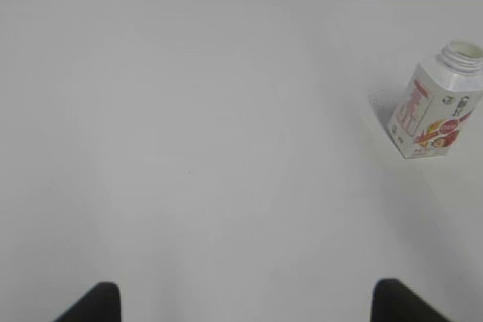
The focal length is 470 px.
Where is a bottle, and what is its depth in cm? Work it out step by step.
Position in the image: (447, 85)
Opposite edges: (409, 82), (468, 117)
Size in the image = sqrt((468 - 409)^2 + (117 - 82)^2) = 69 px
Actual size ≈ 6.2 cm
Distance from the camera = focal length * actual size / size in the image = 470 * 6.2 / 69 = 42.2 cm
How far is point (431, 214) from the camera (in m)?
0.430
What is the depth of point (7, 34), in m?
0.557
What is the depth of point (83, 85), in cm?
50.7
